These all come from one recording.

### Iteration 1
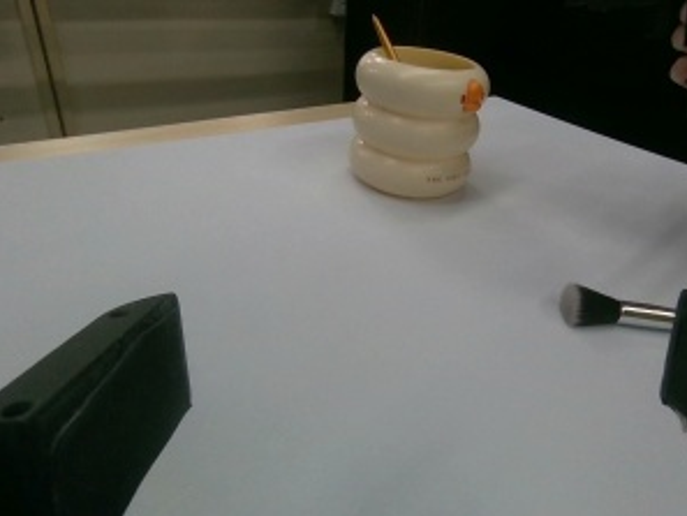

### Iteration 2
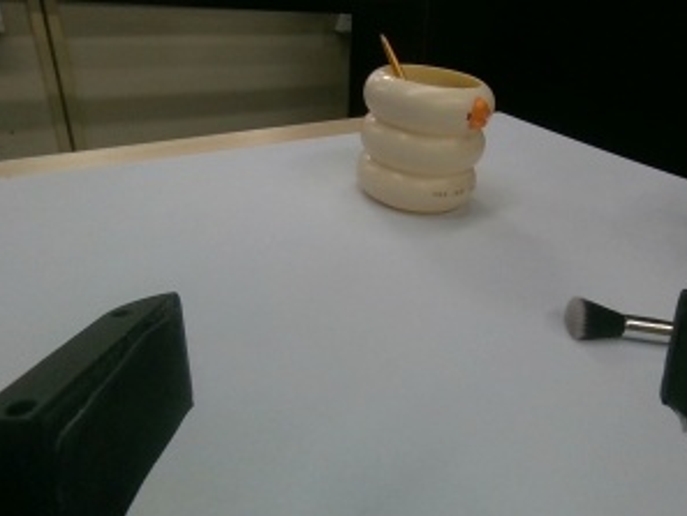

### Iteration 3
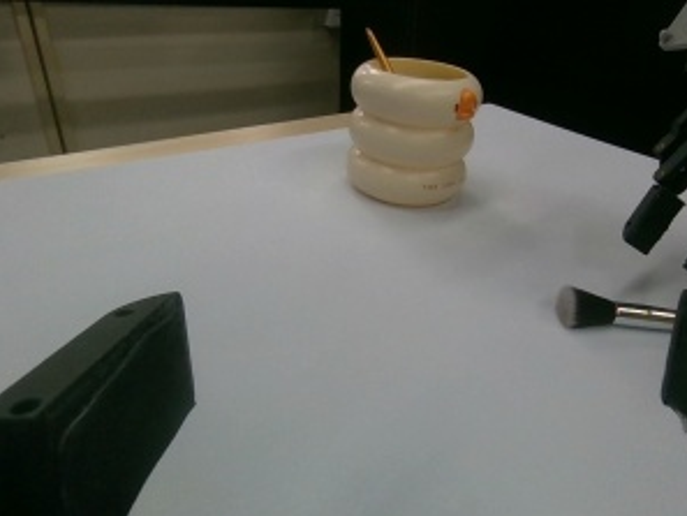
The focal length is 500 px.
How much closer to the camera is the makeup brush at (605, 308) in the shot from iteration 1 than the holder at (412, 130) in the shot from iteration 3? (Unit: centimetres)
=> 8.8 cm.
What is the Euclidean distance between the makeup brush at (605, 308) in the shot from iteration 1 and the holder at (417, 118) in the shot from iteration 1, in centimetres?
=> 18.3 cm.
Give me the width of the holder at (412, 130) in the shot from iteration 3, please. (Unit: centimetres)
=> 9.5 cm.
